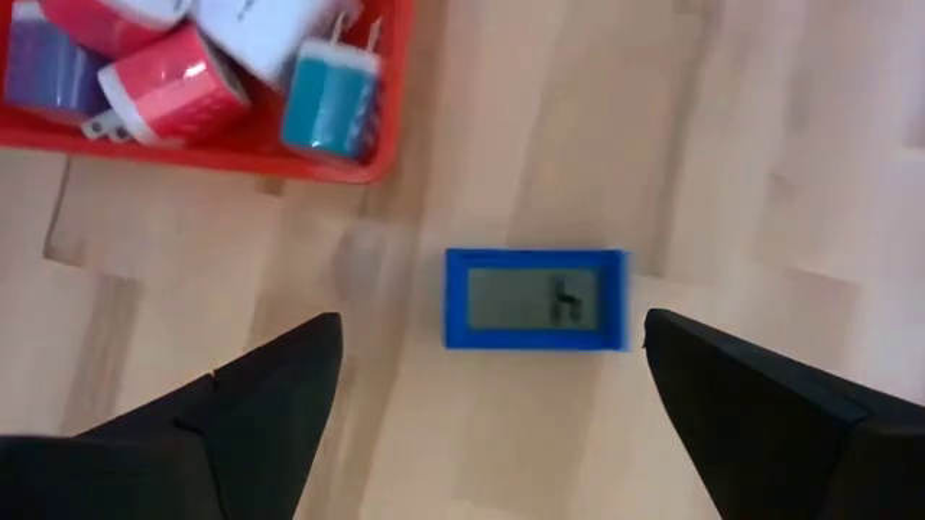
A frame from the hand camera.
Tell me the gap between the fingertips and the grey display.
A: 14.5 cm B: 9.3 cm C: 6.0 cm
C
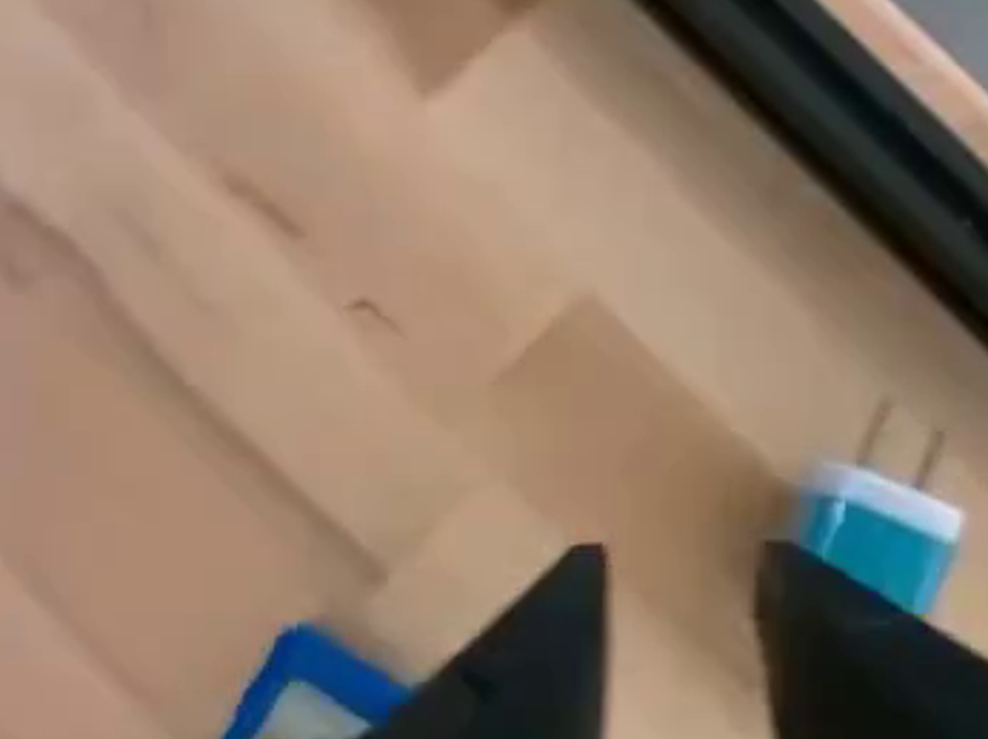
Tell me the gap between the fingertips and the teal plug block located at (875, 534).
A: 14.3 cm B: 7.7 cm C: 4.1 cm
B
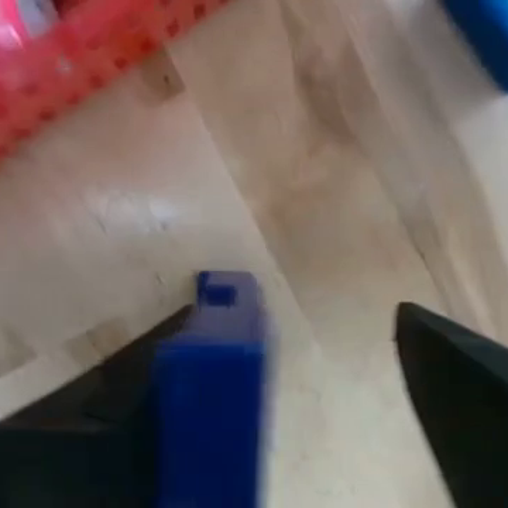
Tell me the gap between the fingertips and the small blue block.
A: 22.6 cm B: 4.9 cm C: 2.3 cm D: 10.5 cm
B
